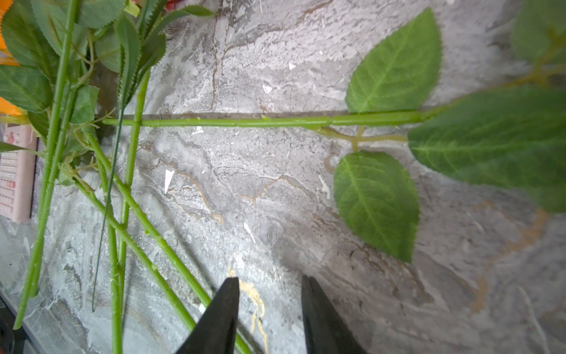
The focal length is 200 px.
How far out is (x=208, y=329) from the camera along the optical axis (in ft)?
0.206

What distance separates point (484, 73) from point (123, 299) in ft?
0.946

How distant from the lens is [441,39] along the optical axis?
9.1 centimetres

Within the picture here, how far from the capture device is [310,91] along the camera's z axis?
4.62 inches

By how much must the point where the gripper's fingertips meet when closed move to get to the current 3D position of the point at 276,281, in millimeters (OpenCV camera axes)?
(2, 10, 25)

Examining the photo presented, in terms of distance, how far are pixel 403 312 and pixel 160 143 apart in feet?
0.645

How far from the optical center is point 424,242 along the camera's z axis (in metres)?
0.091

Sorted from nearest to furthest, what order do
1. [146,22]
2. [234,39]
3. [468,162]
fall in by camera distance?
[468,162] < [146,22] < [234,39]

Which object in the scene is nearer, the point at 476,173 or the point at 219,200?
the point at 476,173

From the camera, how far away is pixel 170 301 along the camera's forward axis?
0.135 metres

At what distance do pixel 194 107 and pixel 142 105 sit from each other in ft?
0.138

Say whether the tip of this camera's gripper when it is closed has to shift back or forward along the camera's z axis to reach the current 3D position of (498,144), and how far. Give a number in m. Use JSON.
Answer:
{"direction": "back", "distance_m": 0.023}

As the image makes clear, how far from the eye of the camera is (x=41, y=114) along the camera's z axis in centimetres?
19.7

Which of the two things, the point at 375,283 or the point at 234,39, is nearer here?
the point at 375,283

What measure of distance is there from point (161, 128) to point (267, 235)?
0.127m

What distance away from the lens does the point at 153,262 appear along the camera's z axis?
168 mm

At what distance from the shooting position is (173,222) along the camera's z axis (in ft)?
0.525

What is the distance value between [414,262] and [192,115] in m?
0.166

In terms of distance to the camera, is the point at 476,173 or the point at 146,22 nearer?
the point at 476,173

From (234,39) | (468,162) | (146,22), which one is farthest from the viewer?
(234,39)

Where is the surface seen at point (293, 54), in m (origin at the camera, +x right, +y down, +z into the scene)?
(0.014, -0.070, 0.123)

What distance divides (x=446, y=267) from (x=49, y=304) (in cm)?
40.3

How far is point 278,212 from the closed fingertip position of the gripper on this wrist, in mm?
39

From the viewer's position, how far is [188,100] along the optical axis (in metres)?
0.160

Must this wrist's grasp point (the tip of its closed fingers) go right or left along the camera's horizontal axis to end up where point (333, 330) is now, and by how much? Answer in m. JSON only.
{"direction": "right", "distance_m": 0.019}

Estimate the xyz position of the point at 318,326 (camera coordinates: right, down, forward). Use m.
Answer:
(0.016, 0.048, 0.067)

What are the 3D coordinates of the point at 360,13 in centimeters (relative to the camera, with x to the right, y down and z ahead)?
(4.8, -8.2, 10.8)
